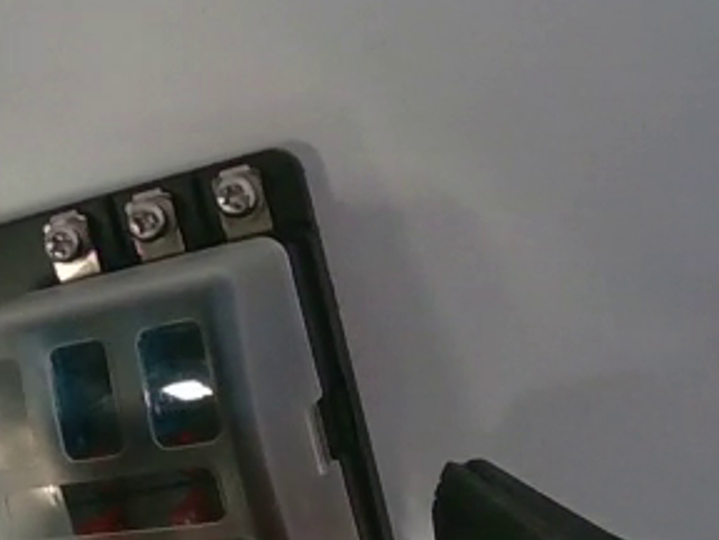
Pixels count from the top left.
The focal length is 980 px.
Q: Range to the point at (166, 316)? Answer in a sentence.
A: The estimated depth of the point at (166, 316) from the camera is 134 mm.
Q: Please estimate how far the point at (650, 346) lies from the point at (582, 208). Answer in a sentence.
A: A string stretched from the point at (650, 346) to the point at (582, 208) would measure 24 mm.
Q: What's farther from the viewpoint: the point at (173, 313) or the point at (78, 218)? Answer in a sentence.
A: Measured from the camera, the farther of the point at (173, 313) and the point at (78, 218) is the point at (78, 218).
Q: distance camera the point at (113, 306)
Answer in a sentence.
A: The point at (113, 306) lies at roughly 137 mm from the camera.
Q: Please tell me whether the point at (73, 308) or the point at (650, 346) is farther from the camera. Answer in a sentence.
A: Between the point at (73, 308) and the point at (650, 346), the greater distance from the camera belongs to the point at (650, 346).
